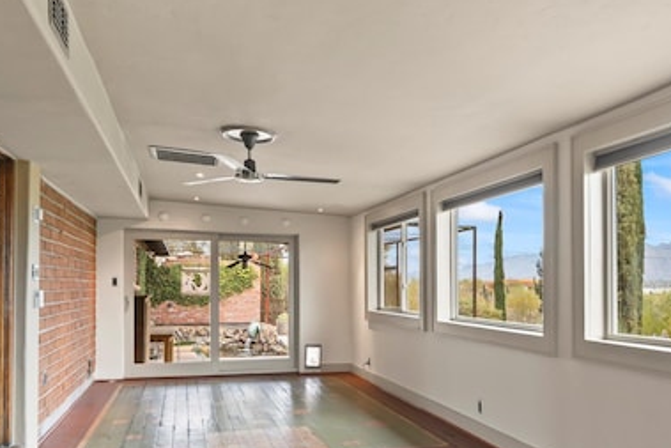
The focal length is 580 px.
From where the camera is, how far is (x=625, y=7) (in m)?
2.18

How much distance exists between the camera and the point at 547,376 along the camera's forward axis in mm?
3732

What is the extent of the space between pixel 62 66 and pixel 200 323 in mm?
5882

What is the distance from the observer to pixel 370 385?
7121 millimetres

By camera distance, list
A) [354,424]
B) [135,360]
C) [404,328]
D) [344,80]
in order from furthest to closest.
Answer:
[135,360] → [404,328] → [354,424] → [344,80]

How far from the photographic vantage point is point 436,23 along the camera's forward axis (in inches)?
94.9

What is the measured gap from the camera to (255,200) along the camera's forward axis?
7.47 meters

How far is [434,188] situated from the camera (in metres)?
5.64

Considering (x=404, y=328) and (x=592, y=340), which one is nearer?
(x=592, y=340)

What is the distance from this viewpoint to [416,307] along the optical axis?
20.9 feet

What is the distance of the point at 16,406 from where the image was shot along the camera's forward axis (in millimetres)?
4042

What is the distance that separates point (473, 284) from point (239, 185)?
2668 millimetres

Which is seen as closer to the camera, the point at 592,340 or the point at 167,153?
the point at 592,340

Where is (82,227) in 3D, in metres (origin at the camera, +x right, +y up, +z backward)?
(-2.74, -0.07, -6.61)

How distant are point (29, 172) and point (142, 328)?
3.96 m

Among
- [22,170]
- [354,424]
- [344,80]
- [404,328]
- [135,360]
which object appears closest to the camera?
[344,80]

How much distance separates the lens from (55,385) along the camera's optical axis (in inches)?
205

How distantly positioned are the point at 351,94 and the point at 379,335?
436 centimetres

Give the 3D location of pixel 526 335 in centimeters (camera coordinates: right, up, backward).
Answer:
(137, -80, -396)

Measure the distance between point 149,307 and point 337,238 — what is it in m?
2.71

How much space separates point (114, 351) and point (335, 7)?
6.37 meters

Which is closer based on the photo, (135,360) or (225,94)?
(225,94)

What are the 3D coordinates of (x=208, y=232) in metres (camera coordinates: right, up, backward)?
(-1.69, -0.14, -7.96)
